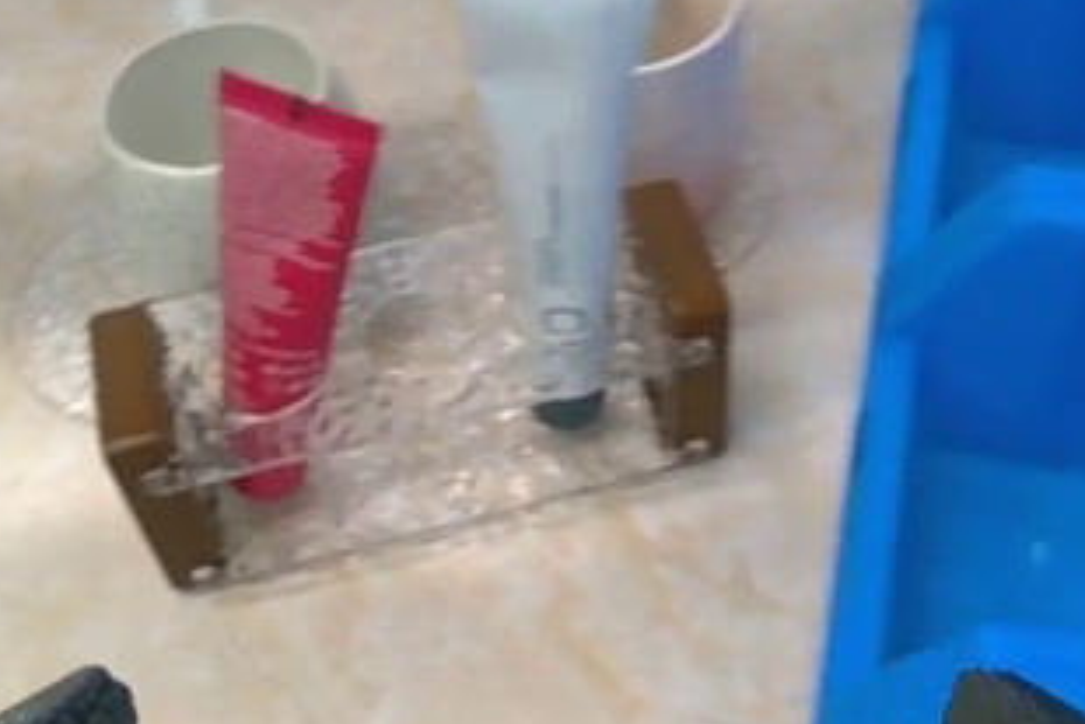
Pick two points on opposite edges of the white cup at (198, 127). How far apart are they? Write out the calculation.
True size ~ 9.5 cm
Edges: (120, 253), (264, 22)
Size in pixels = sqrt((264 - 120)**2 + (253 - 22)**2) = 272 px
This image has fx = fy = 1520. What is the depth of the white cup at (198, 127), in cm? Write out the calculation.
Depth = focal length * true size / size in pixels = 1520 * 9.5 / 272 = 53.1 cm
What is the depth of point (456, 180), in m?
0.599
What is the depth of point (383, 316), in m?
0.470
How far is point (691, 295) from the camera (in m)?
0.453
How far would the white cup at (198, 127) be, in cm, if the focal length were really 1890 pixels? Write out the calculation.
Depth = focal length * true size / size in pixels = 1890 * 9.5 / 272 = 66.0 cm
